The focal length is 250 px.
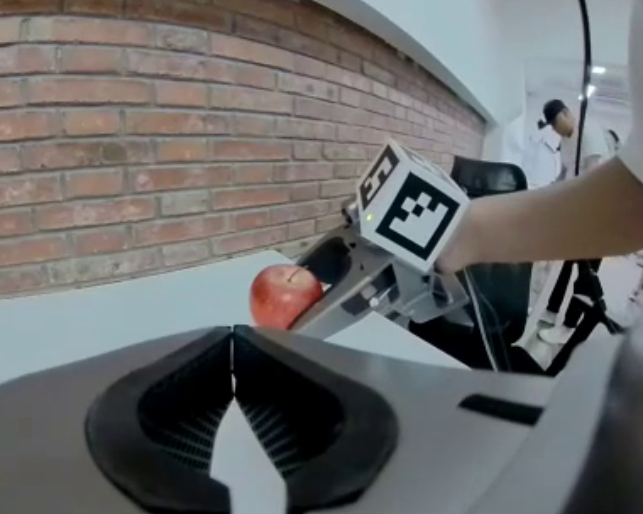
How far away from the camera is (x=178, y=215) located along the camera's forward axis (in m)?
0.485

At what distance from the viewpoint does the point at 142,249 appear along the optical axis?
45.2cm

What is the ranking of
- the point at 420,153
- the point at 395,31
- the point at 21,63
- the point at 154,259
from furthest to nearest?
the point at 420,153 → the point at 395,31 → the point at 154,259 → the point at 21,63

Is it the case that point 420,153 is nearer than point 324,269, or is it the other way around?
point 324,269

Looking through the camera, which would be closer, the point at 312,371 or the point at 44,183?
the point at 312,371

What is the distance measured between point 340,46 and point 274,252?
667 mm

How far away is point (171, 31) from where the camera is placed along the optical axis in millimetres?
315

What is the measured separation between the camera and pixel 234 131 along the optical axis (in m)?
0.508

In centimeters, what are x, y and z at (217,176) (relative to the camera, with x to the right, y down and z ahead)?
(-22.7, -18.0, 52.0)

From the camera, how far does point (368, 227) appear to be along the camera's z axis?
19.3cm

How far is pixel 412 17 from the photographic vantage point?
671 millimetres

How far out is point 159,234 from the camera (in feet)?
1.539

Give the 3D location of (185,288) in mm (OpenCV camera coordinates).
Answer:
(-278, 75, 488)

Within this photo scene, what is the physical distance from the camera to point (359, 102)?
79.7cm

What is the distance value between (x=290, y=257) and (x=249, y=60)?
0.567 meters

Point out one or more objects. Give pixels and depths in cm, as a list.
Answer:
- apple (278, 293): 24.5 cm

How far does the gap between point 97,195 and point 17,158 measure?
0.167 m

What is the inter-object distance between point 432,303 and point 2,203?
64.8 cm
